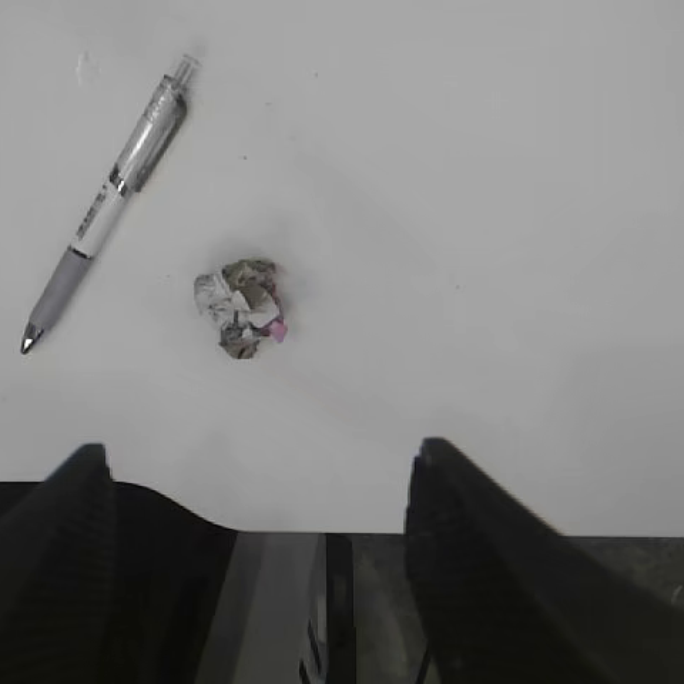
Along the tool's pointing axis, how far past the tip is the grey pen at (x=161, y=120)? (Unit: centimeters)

20.2 centimeters

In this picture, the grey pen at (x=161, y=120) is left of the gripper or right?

left

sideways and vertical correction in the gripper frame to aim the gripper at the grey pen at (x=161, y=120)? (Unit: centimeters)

left 3.6 centimeters, then up 2.6 centimeters

